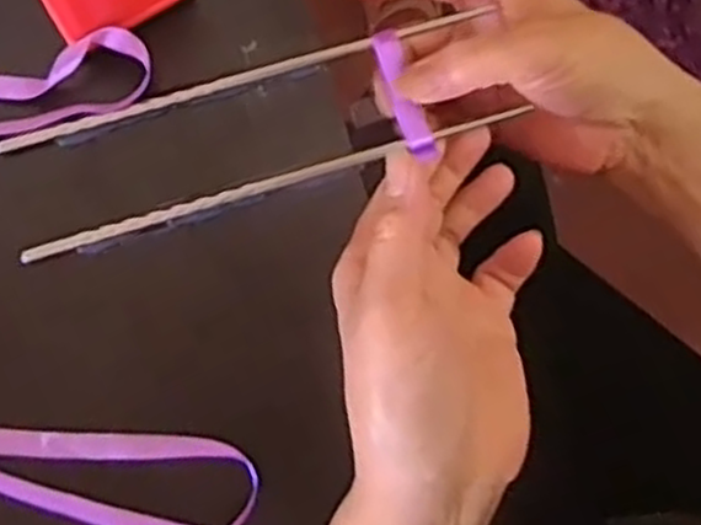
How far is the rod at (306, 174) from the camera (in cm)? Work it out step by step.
Edges: (19, 262), (528, 109)
Real size ≈ 22.4 cm
Size in pixels = √((528 − 19)² + (262 − 109)²) = 531 px
Focal length ≈ 940 px
Depth = focal length × real size ÷ size in pixels = 940 × 22.4 ÷ 531 = 39.7 cm
